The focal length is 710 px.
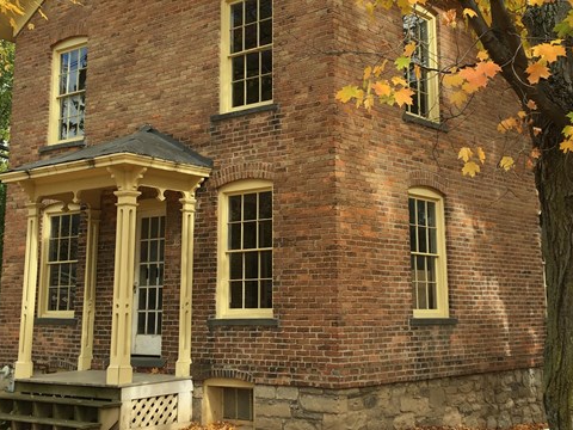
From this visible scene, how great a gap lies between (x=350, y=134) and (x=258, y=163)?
1389 millimetres

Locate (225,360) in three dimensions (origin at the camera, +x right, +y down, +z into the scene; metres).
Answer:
(-0.85, 2.01, 9.81)

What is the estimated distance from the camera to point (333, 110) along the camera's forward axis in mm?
9320

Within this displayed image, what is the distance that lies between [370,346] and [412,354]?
0.94 meters

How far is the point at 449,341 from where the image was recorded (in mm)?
10602

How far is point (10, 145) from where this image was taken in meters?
13.4

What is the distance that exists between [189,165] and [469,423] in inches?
224

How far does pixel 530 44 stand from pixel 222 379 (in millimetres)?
5984

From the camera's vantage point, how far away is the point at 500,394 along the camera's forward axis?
11500mm

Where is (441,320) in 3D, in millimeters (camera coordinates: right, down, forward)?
(2291, 1566, 10477)

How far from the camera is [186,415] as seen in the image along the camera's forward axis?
9859 millimetres

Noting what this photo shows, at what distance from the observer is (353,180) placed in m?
9.45

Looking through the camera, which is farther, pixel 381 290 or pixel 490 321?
pixel 490 321

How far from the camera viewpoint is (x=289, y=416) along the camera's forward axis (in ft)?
29.8

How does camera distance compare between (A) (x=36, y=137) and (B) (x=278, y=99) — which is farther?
(A) (x=36, y=137)

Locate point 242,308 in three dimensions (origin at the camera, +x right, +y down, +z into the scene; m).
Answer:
(-0.61, 1.32, 9.96)

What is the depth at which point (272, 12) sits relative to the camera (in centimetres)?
1032

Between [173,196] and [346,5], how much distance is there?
3.82 m

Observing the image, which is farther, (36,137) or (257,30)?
(36,137)

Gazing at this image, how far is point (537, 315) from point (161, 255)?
6.75 metres

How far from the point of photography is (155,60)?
1145 cm
